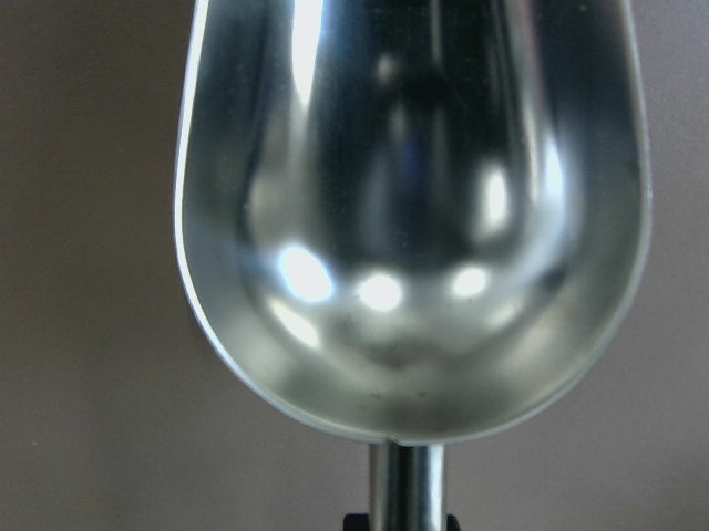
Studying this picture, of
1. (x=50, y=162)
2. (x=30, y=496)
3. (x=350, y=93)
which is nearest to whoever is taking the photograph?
(x=350, y=93)

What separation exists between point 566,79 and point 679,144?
60 millimetres

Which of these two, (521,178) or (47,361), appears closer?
(521,178)

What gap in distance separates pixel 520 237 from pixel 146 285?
11.5 cm

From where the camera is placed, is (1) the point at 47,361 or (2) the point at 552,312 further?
(1) the point at 47,361

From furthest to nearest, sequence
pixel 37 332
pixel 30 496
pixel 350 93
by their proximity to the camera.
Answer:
1. pixel 30 496
2. pixel 37 332
3. pixel 350 93

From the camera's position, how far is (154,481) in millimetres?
197

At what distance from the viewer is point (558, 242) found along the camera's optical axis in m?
0.13

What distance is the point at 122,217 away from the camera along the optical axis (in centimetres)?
15.5

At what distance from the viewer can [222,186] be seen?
125mm

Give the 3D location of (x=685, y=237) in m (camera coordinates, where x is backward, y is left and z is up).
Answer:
(-0.177, -0.114, 0.009)

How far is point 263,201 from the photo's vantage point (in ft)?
0.41

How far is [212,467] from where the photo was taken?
197mm

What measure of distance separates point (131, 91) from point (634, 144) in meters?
0.14

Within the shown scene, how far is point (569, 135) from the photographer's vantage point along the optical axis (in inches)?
5.19

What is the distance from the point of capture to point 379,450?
4.03 inches

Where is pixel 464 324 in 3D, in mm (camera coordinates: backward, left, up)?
(-124, -26, -15)

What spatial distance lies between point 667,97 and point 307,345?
0.438 ft

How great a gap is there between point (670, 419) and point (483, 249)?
0.15 m

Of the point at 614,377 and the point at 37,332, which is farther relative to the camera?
the point at 614,377

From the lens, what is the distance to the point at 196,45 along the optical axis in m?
0.12

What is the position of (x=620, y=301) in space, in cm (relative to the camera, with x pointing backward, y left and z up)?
(-15.0, -7.8, -1.1)

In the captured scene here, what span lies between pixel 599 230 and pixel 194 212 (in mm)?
106
